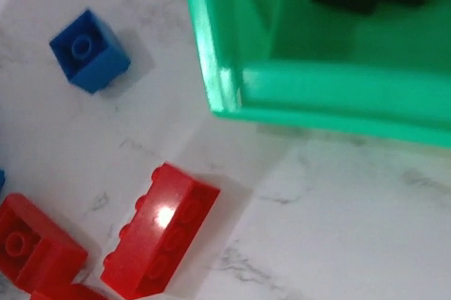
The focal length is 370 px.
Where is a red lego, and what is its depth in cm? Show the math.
Position in the image: (159, 232)
Opposite edges: (122, 296), (190, 175)
Apparent size = √((190 − 122)² + (296 − 175)²) = 139 px
Real size ≈ 6.3 cm
Depth = focal length × real size / apparent size = 370 × 6.3 / 139 = 16.8 cm
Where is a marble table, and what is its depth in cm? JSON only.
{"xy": [380, 248], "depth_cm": 17.1}
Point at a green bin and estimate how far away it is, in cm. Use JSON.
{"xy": [237, 58], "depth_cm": 15.6}
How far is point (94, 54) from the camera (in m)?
0.206
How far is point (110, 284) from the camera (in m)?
0.172
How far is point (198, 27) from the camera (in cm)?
14.3
